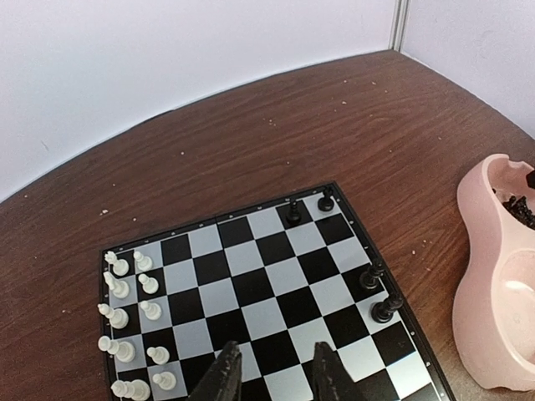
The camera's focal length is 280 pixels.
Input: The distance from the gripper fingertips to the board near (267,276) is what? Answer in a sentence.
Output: The board near (267,276) is 15.9 cm away.
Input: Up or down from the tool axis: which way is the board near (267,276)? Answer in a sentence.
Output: Go down.
